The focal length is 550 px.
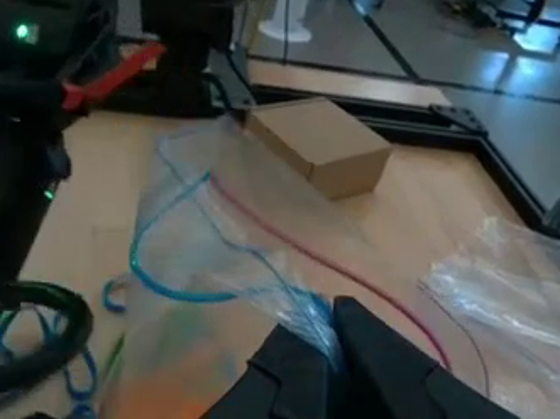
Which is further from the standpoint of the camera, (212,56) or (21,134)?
(212,56)

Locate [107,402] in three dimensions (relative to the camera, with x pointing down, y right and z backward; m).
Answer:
(0.112, -0.100, -0.312)

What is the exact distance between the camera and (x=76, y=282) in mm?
389

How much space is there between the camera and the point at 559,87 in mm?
3342

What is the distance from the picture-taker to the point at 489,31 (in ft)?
12.948

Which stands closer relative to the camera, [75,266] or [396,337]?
[396,337]

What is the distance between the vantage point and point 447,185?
613 mm

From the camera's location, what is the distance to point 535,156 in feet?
8.299

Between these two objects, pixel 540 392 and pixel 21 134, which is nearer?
pixel 21 134

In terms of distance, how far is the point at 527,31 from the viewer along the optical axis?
158.89 inches

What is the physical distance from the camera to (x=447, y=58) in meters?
3.320

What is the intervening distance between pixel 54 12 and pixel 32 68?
0.024m

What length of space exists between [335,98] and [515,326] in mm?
365

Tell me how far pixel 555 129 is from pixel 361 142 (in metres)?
2.666

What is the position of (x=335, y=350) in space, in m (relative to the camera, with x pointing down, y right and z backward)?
(0.021, 0.008, -0.082)

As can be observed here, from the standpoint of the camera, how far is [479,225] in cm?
55.9

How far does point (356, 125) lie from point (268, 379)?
512 millimetres
